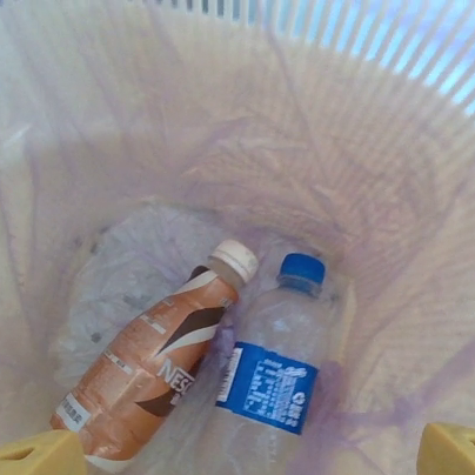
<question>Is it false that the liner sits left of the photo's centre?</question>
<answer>yes</answer>
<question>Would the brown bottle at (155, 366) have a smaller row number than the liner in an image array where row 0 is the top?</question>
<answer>no</answer>
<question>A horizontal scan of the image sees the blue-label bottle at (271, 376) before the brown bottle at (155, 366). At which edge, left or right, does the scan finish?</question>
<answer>left</answer>
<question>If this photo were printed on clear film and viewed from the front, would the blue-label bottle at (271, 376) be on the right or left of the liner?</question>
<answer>left</answer>
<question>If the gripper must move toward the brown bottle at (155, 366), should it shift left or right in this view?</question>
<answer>left</answer>
